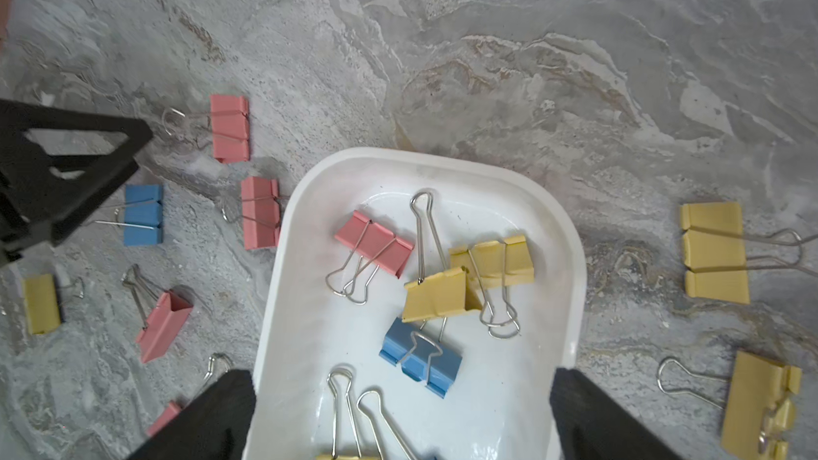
If the pink clip at [229, 108] were exchanged with the yellow clip at [43, 314], would the pink clip at [229, 108] have to travel leftward in the camera's view?
Yes.

If the pink clip at [229, 108] stays put and the yellow clip at [43, 314] is nudged sideways toward it, is the yellow clip at [43, 314] nudged left or right?
Right.

As the wrist camera sees it, which direction, left or right, takes the gripper away from contact with the blue clip at [144, 196]?
Right.

To back off from the blue clip at [144, 196], should the gripper head left or right in the camera's view?
Right.

